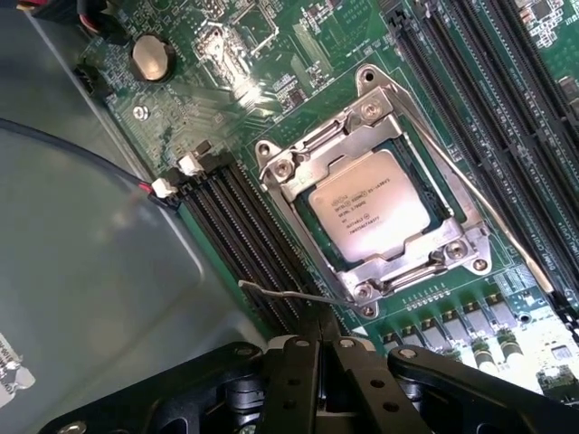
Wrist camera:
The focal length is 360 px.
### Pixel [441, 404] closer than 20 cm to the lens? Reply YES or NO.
YES

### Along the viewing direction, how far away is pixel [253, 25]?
15.5 cm

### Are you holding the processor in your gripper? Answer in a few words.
No, it's in the socket

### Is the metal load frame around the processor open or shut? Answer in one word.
Shut

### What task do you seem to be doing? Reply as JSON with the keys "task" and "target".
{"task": "working on a computer motherboard, probably installing or removing a part", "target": "CPU socket area"}

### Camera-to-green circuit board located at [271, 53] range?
15.6 cm

